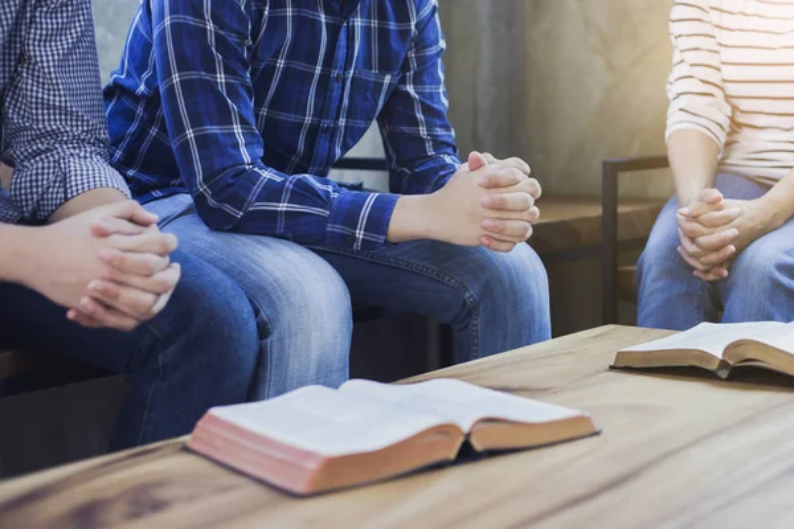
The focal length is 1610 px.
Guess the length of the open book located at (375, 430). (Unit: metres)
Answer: Approximately 0.30 m
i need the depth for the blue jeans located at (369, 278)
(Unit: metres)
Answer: Approximately 1.75 m
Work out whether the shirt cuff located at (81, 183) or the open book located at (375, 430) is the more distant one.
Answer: The shirt cuff
